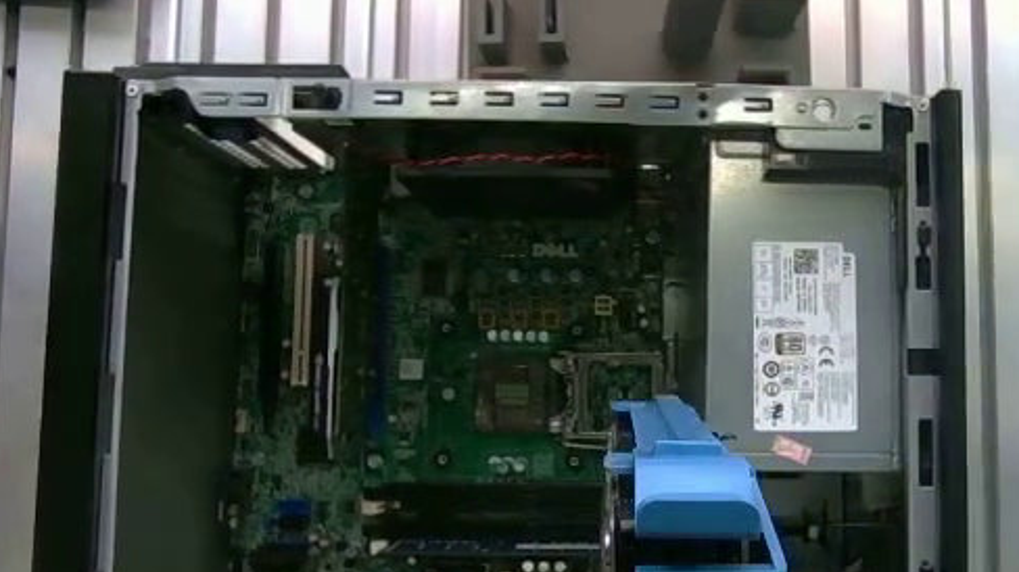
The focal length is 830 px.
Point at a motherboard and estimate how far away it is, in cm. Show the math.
Position in the image: (435, 360)
Endpoints: (238, 375), (616, 399)
Span in the image = sqrt((616 - 238)**2 + (399 - 375)**2) = 379 px
True span ~ 21.7 cm
Depth = focal length * true span / span in the image = 830 * 21.7 / 379 = 47.5 cm
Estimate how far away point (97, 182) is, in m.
0.32
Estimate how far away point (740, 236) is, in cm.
34.3
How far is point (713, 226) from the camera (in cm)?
34.3
